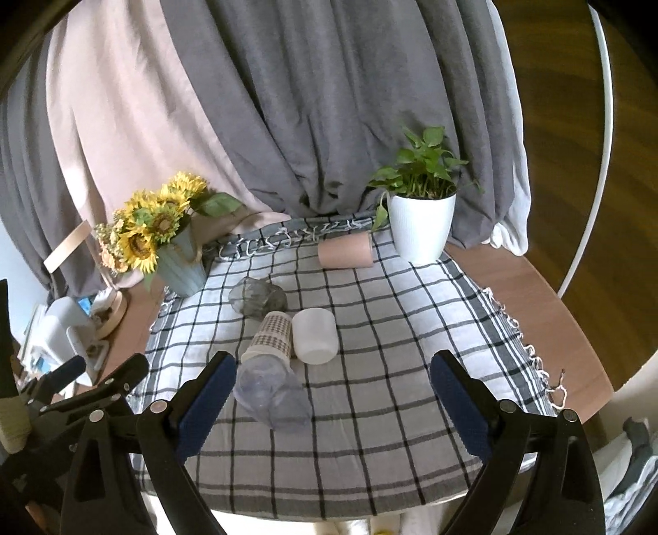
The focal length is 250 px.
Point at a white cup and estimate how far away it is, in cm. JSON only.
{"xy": [313, 326], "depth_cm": 35.5}
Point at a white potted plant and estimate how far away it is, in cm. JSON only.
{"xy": [421, 186], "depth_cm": 44.2}
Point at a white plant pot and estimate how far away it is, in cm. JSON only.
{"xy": [421, 223], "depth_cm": 43.5}
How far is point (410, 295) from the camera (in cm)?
44.5
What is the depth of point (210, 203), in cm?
49.5
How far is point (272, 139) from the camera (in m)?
0.468
